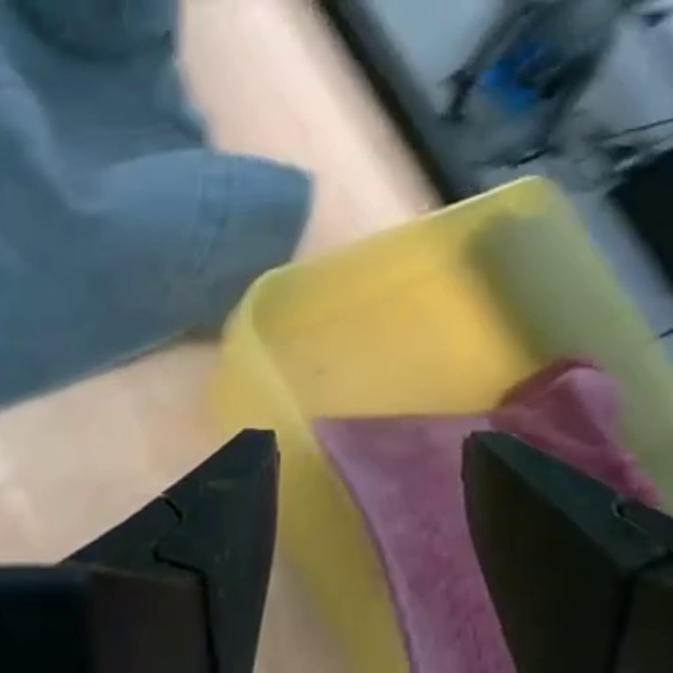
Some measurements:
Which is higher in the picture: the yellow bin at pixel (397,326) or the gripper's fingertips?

The yellow bin at pixel (397,326).

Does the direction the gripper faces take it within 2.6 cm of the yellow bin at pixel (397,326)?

No.

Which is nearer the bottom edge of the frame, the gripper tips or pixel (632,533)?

Pixel (632,533).

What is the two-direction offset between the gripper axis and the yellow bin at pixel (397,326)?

Right: 3.0 cm, down: 4.2 cm.

